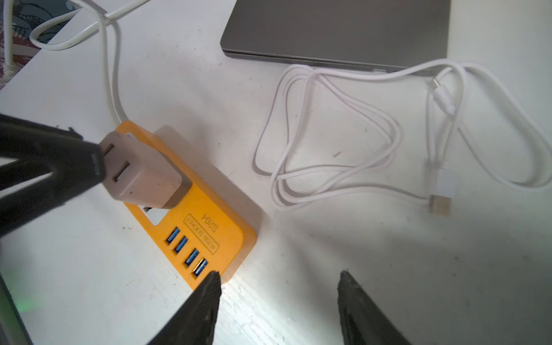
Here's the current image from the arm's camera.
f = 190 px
whats the distance gripper tips -> the orange power strip Answer: 6.5cm
How far ahead, along the approach direction, is the silver laptop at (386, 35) from the gripper fingers? Answer: 14.9cm
Is the gripper to the left of the silver laptop in the image? True or false? Answer: True
up/down in my cam frame to face the silver laptop Answer: Up
